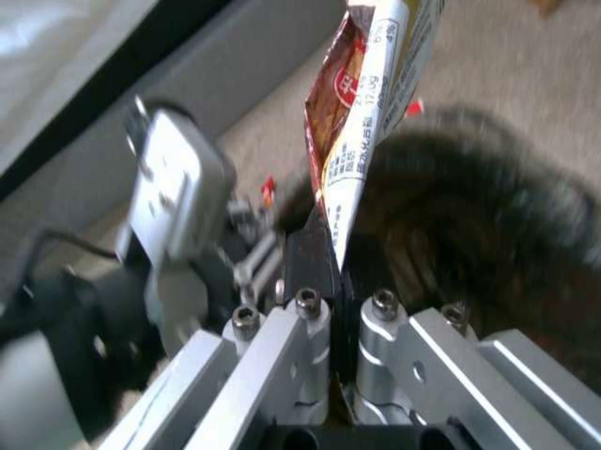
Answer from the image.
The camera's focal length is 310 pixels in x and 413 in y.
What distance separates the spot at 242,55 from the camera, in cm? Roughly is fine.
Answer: 73 centimeters.
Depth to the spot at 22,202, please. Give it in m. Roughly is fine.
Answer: 0.74 meters.
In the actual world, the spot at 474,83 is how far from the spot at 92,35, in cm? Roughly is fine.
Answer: 78 centimeters.
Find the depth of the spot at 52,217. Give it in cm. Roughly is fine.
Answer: 80 centimeters.
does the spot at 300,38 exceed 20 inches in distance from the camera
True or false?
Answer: True.
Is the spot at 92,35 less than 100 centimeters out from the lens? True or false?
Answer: True.
